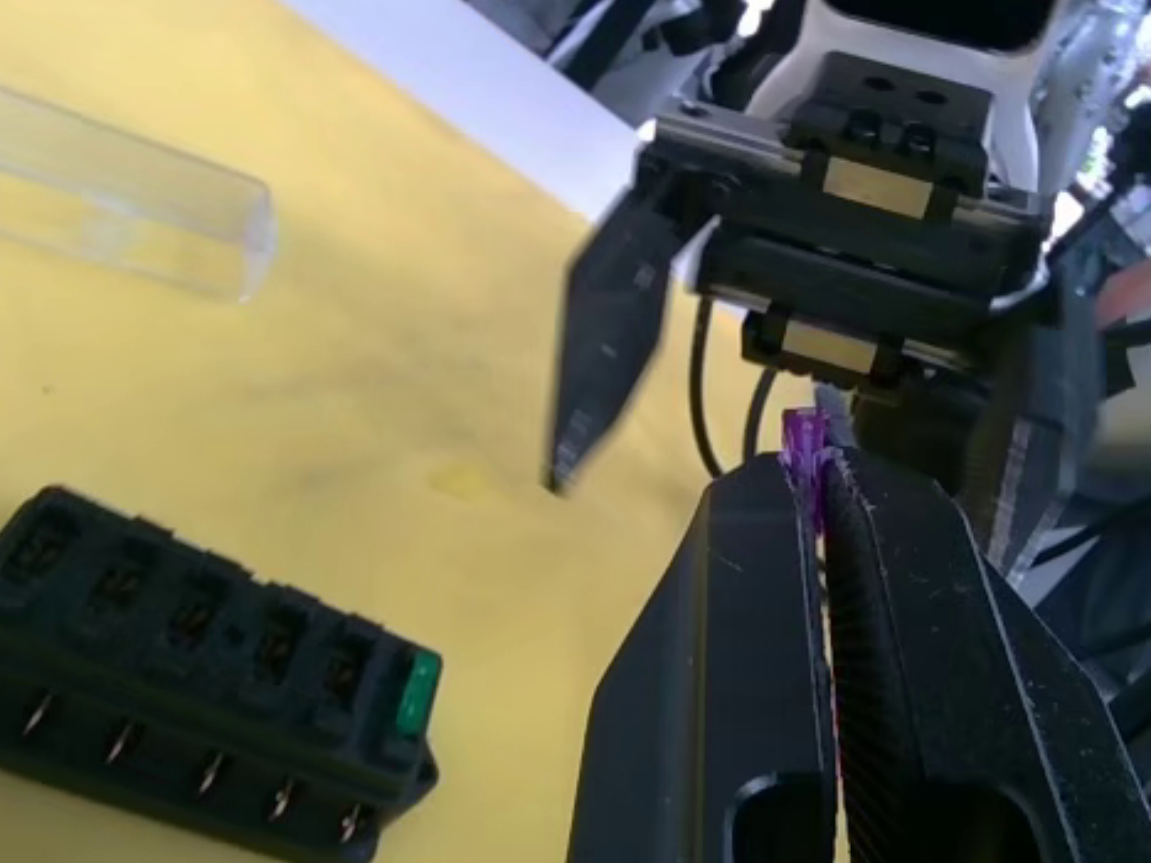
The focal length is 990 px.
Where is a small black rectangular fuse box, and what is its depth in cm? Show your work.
Pixel: (163, 676)
Opposite edges: (134, 811), (219, 556)
Size in the image = √((219 − 134)² + (811 − 556)²) = 269 px
Physical size ≈ 5.0 cm
Depth = focal length × physical size ÷ size in the image = 990 × 5.0 ÷ 269 = 18.4 cm
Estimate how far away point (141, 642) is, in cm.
18.4
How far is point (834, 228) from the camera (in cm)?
18.4
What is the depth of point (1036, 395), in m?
0.158
